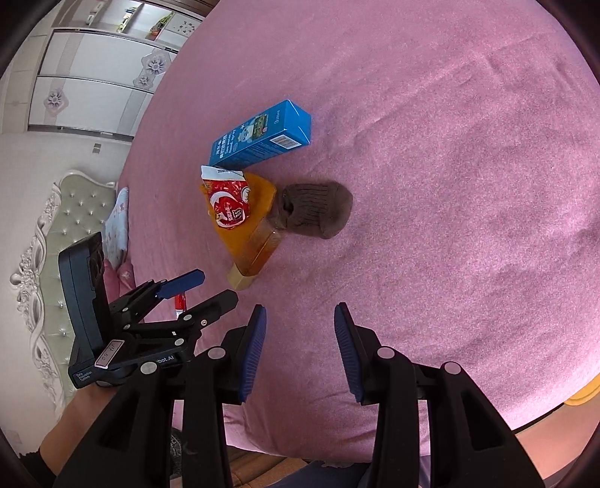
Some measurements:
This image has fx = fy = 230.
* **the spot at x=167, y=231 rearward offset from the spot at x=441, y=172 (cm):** 39.7
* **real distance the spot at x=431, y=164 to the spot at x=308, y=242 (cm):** 15.3
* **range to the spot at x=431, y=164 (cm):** 16.7
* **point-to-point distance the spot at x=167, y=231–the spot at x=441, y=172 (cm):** 62.9
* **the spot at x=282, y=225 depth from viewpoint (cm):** 26.2
